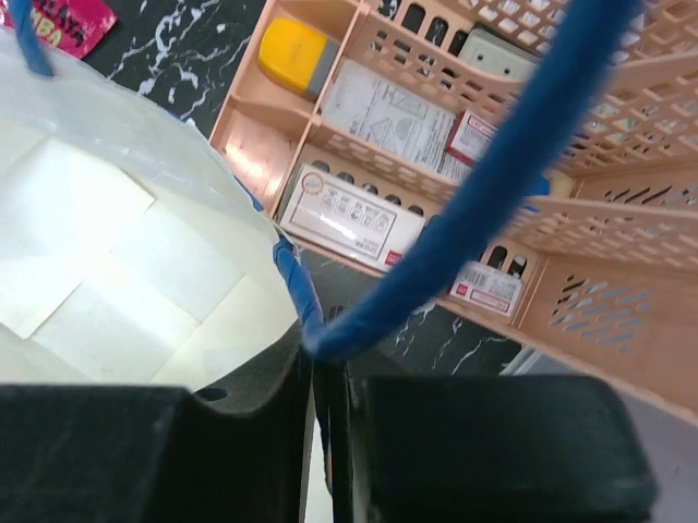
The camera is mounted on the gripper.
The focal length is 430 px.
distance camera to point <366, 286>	0.396 m
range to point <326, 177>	0.336 m
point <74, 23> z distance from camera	0.319 m
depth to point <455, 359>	0.422 m
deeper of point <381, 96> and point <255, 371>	point <381, 96>
